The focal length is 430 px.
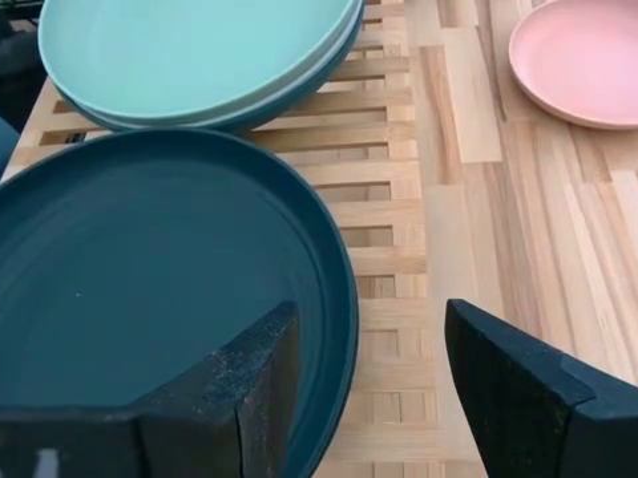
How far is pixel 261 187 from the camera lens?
8.20 inches

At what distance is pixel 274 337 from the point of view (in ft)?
0.27

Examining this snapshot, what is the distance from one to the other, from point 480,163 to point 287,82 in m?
0.28

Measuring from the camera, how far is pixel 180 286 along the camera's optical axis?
0.662 feet

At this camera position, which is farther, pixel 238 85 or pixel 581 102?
pixel 581 102

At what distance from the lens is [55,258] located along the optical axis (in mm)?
210

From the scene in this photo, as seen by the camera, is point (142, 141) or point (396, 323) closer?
point (396, 323)

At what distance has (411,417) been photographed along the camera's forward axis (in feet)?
0.57

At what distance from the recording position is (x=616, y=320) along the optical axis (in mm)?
337

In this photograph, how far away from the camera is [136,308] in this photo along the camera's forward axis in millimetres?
200

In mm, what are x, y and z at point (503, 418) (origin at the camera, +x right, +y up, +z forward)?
(33, -33, 76)

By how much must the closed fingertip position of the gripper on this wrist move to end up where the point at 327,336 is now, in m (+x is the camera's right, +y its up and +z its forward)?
(-0.012, -0.020, 0.064)

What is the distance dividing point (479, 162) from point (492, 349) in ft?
1.25

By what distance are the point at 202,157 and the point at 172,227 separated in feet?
0.12

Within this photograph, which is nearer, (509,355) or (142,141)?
(509,355)

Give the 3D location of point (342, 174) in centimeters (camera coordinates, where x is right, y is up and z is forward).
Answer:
(1.3, 3.5, 23.4)

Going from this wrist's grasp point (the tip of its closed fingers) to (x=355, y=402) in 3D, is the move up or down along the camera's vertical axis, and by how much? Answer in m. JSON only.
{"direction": "down", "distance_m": 0.051}

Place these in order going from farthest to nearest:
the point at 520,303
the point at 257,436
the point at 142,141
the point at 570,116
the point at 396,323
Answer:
the point at 570,116 → the point at 520,303 → the point at 142,141 → the point at 396,323 → the point at 257,436

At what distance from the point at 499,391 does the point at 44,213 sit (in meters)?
0.22

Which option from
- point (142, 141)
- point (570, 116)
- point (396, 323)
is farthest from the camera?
point (570, 116)

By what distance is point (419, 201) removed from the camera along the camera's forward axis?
0.720 feet

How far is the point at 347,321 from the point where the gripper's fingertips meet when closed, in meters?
0.06

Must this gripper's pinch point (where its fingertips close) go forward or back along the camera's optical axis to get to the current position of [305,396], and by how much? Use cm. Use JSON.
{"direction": "forward", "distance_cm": 5.4}

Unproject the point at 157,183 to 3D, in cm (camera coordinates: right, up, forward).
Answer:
(-8.0, 2.7, 21.8)

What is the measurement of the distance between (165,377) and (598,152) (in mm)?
435

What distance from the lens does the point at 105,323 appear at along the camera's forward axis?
19.8 cm

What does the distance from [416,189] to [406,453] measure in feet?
0.41
